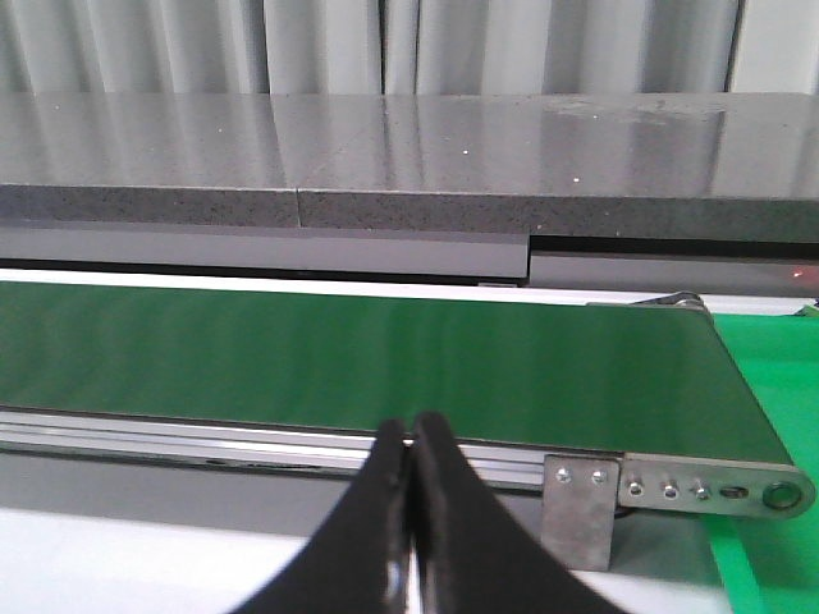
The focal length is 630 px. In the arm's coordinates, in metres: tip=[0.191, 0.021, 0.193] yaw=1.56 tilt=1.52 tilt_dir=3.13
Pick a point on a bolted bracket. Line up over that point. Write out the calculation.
Bolted bracket: pixel (582, 491)
Going straight down, the gripper lands: below the picture
Offset right in the picture ~ 0.078 m
Offset up in the picture ~ 0.144 m
Picture right, in the arm's axes = (cos(yaw), sin(yaw)) = (cos(1.56), sin(1.56)) = (0.011, 1.000)
Picture up, in the arm's axes = (-sin(yaw), cos(yaw)) = (-1.000, 0.011)
Move = offset right * picture right + offset up * picture up = 0.078 * (0.011, 1.000) + 0.144 * (-1.000, 0.011) = (-0.143, 0.080) m
New position = tip + move = (0.191, 0.021) + (-0.143, 0.080) = (0.048, 0.101) m
Length of the move = sqrt((-0.143)**2 + 0.080**2) = 0.164 m
Lined up already (within 0.02 m)? 0.164 >= 0.02, so no
